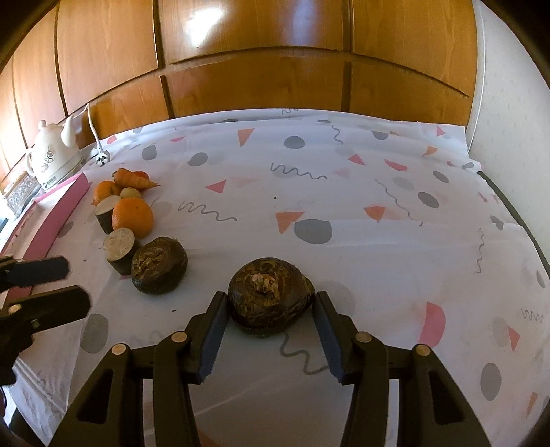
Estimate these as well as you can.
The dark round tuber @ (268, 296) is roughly 0.044 metres across.
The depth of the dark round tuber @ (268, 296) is 0.100 metres.
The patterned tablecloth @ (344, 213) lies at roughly 0.179 metres from the camera.
